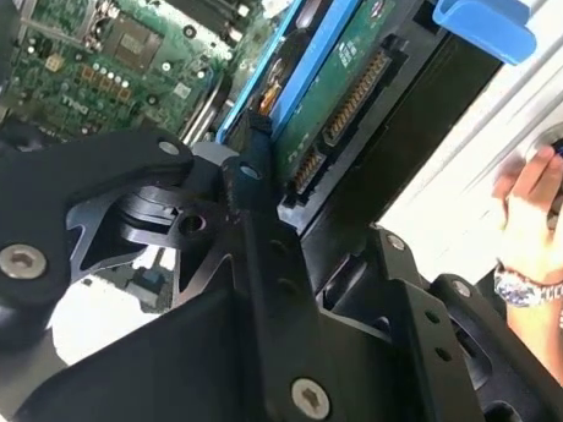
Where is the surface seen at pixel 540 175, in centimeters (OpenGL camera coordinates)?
(23.7, 3.3, -44.9)

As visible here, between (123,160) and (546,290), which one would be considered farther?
(546,290)

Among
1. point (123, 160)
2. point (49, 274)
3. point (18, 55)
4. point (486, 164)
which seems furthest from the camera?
point (486, 164)

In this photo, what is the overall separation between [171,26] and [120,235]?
35.1cm

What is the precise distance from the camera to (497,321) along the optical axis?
115 mm

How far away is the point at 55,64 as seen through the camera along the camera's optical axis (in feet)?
1.38

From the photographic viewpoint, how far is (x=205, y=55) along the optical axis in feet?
1.37

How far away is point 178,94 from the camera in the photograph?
0.44m

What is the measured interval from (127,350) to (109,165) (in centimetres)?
4.1

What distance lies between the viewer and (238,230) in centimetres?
9.4

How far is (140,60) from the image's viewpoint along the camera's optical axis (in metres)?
0.42

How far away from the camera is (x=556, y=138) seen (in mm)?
459

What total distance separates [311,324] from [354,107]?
62 millimetres

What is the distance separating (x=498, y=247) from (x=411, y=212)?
0.322ft

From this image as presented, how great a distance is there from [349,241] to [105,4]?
14.27 inches

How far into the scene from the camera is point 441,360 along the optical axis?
0.278ft

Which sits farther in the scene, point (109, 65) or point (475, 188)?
point (475, 188)

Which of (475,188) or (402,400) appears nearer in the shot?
(402,400)

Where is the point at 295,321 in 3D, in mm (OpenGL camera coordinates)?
(2, -17, -76)

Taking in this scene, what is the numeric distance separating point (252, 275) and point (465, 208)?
48.7cm

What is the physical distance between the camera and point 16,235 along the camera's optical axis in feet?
0.23

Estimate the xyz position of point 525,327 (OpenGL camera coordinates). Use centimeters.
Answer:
(27.8, -13.2, -56.6)

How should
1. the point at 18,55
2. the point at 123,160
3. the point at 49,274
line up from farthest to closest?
the point at 18,55, the point at 123,160, the point at 49,274
